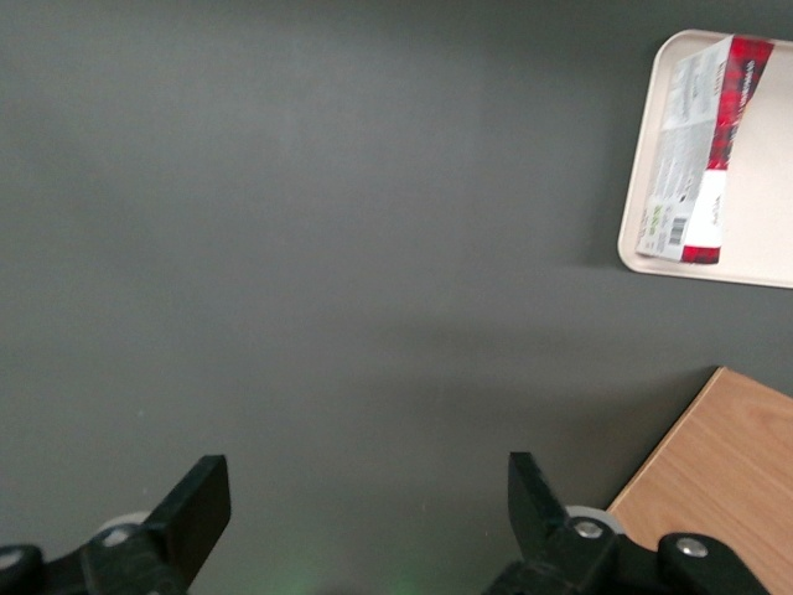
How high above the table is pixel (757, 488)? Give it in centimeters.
14.9cm.

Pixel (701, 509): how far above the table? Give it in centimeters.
11.9cm.

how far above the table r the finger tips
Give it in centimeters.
42.4cm.

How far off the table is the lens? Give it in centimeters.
57.1cm.

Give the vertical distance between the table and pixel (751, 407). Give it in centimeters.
8.0cm.

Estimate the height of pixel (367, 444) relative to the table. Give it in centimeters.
0.0cm.

